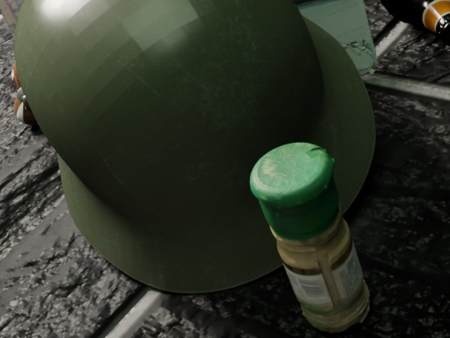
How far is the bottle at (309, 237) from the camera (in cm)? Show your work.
Edge pixels: (279, 146), (354, 325)
Real span ≈ 10.2 cm
Apparent span = sqrt((354 - 279)^2 + (325 - 146)^2) = 194 px
Focal length ≈ 760 px
Distance from the camera = focal length * real span / apparent span = 760 * 10.2 / 194 = 40.0 cm
